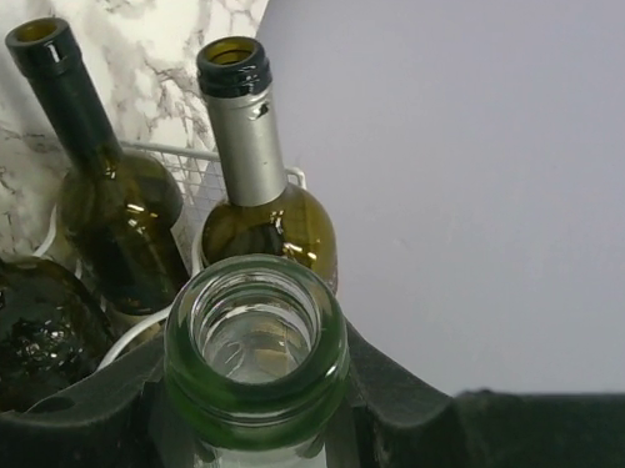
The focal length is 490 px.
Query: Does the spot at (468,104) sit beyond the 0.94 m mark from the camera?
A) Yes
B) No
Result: B)
